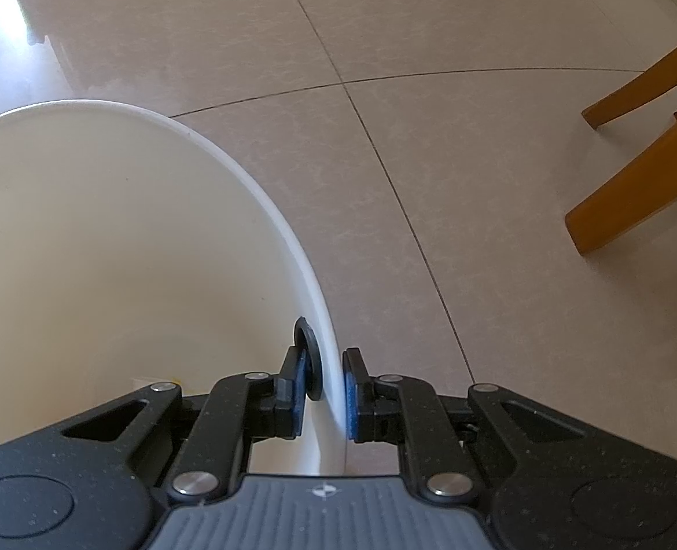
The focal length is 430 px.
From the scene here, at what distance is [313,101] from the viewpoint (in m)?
0.520

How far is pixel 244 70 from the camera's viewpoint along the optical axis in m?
0.514

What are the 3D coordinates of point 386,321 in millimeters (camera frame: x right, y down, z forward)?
(51, 50, 459)

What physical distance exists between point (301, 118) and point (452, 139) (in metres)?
0.202

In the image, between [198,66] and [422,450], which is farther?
[198,66]

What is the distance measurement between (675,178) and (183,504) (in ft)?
1.766

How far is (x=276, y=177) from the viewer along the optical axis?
480 millimetres

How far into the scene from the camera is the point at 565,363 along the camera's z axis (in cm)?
48.3

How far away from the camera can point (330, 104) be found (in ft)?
1.718

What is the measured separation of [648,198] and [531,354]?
243 millimetres

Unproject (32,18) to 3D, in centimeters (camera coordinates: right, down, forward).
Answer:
(-50.9, -42.0, 48.2)

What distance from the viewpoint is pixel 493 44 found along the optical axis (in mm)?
633

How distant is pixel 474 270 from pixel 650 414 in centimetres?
36.6

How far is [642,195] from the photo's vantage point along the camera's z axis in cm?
42.2

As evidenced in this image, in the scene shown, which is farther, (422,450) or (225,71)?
(225,71)

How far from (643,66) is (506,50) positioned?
0.481 metres

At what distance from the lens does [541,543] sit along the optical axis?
0.044 m

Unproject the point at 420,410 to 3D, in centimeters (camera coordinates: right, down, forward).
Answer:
(1.6, 2.7, 8.2)

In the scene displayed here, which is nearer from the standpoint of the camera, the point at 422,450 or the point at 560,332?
the point at 422,450

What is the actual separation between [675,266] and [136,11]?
975 millimetres

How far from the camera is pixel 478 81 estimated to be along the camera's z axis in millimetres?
593
